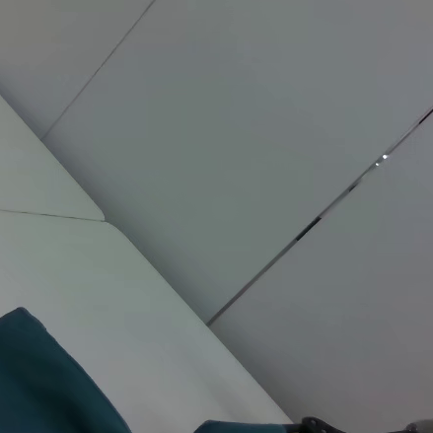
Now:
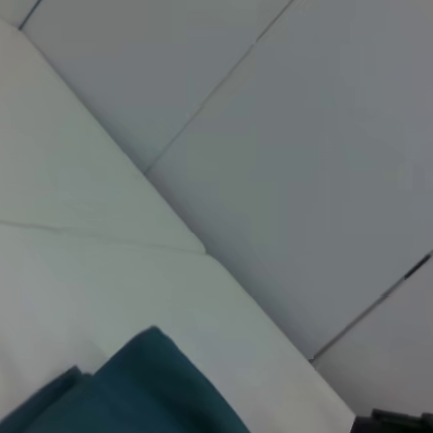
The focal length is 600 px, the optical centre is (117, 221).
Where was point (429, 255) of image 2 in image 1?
[319, 217]
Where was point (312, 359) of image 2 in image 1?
[209, 322]
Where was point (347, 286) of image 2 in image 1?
[243, 249]
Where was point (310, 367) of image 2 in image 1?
[208, 330]
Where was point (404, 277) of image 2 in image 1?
[296, 239]
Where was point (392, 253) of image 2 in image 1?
[284, 215]
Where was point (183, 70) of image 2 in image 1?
[78, 29]
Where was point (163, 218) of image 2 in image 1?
[59, 186]
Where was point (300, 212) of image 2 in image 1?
[197, 176]
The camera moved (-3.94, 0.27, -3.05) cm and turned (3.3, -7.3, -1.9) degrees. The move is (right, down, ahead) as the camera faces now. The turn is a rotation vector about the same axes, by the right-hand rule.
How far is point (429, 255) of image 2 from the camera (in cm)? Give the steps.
Match in image 1: (319, 217)
Lens distortion: too large to triangulate
Depth by eye ≈ 77.1 cm
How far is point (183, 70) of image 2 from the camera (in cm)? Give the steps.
Match in image 1: (78, 29)
Lens distortion: small
Without the rotation = (78, 29) rotated by (-3.3, 7.3, 1.9) degrees = (160, 66)
Shift in x = 160 - 183 = -23 px
Pixels from centre = 160 - 117 = 43 px
Depth = (focal length × move right - pixels from centre × move ahead) / shift = (600 × (-3.94) - 43 × (-3.05)) / (-23) = (-2364 - (-131.15)) / (-23) = -2232.85 / (-23) = 97.1 cm
